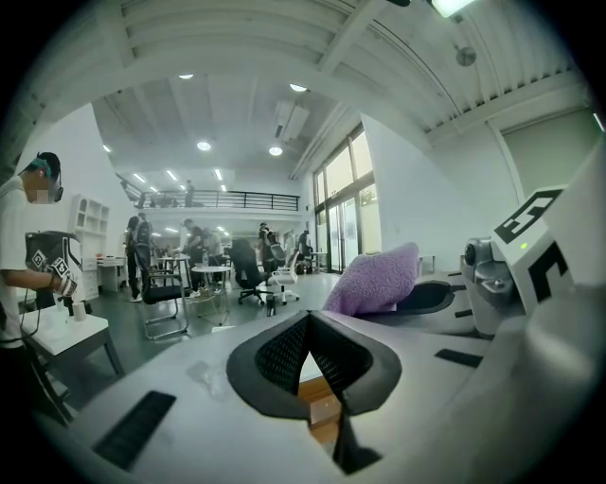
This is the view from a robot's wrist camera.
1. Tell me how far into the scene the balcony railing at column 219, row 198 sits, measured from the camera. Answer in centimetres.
About 498.1 cm
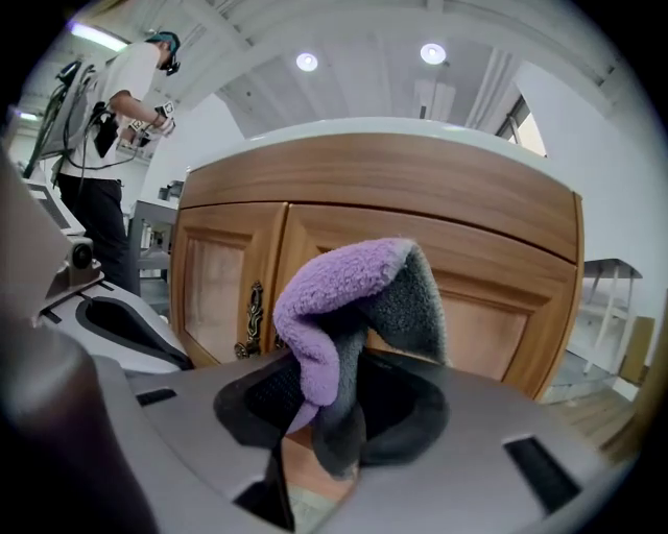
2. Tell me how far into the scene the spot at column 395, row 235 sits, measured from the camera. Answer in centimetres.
About 10.5 cm
